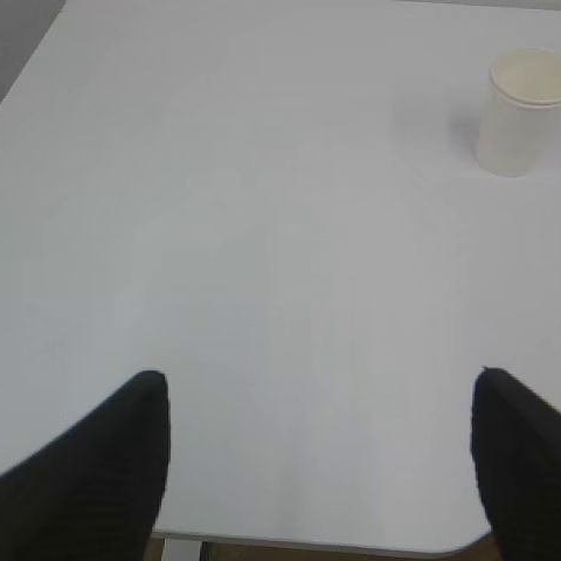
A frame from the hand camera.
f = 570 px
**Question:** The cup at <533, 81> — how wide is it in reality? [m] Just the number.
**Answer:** 0.055

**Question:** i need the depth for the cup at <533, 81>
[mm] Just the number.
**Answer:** 467

